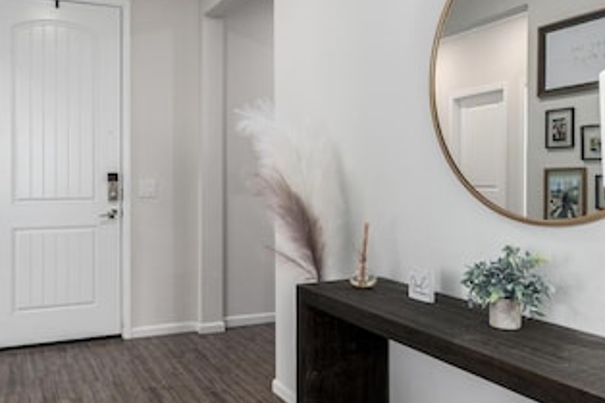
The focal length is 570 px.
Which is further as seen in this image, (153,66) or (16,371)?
(153,66)

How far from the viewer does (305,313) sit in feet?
6.88

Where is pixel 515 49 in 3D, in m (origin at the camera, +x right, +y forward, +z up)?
(0.61, 1.68, 0.44)

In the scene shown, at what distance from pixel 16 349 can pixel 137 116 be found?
71.0 inches

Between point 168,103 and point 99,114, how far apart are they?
0.51 meters

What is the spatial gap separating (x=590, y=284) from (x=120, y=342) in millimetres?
3312

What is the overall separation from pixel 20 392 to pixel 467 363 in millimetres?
2599

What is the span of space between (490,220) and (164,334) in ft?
9.92

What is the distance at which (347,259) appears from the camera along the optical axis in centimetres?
252

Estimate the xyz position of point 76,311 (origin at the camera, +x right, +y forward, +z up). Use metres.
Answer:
(-1.60, 3.94, -0.77)

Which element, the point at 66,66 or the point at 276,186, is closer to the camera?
the point at 276,186

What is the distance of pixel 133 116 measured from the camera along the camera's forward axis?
13.3ft

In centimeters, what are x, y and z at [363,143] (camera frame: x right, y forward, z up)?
(24, 237, 24)

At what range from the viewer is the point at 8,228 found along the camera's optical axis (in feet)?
12.1

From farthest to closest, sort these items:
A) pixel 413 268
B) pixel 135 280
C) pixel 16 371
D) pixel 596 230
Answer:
pixel 135 280
pixel 16 371
pixel 413 268
pixel 596 230

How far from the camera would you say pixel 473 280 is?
5.38 ft

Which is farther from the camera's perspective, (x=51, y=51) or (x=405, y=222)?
(x=51, y=51)

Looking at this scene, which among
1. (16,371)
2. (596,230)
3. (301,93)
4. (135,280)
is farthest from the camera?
(135,280)

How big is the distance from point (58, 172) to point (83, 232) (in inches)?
17.8

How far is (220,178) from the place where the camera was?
4.31m

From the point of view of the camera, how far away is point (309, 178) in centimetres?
240

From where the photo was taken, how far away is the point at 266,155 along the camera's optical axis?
2.42 m

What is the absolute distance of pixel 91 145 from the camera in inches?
155
